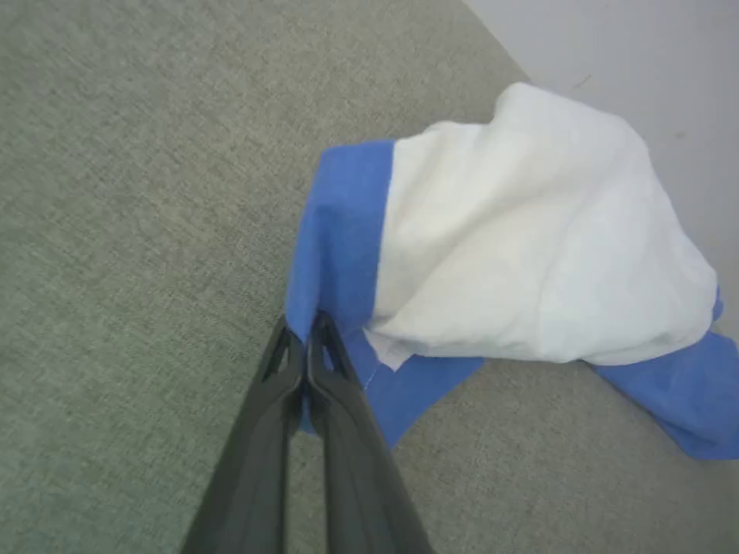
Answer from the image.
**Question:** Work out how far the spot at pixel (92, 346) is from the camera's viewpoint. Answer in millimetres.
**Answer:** 115 mm

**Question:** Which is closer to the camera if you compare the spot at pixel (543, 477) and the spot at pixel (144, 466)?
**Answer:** The spot at pixel (144, 466)

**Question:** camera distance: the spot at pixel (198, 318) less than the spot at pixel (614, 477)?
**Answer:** Yep

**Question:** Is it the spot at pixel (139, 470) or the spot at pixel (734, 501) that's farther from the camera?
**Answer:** The spot at pixel (734, 501)

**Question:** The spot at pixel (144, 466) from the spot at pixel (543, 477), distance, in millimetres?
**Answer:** 195 mm

